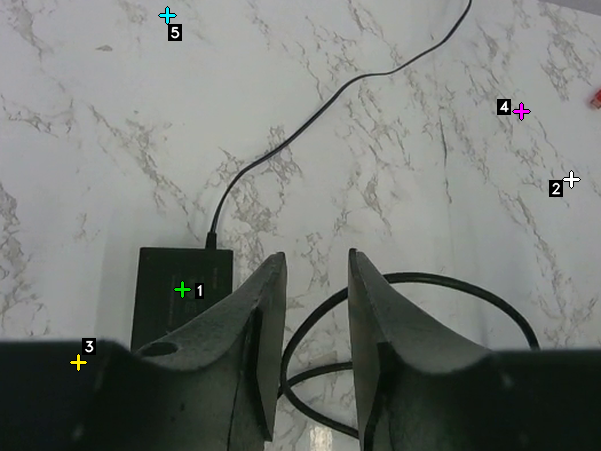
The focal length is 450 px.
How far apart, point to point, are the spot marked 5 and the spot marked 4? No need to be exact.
about 35 cm

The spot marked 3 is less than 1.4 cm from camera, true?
no

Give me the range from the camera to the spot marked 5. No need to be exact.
about 38 cm

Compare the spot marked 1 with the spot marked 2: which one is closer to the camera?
the spot marked 1

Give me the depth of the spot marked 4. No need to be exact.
about 44 cm

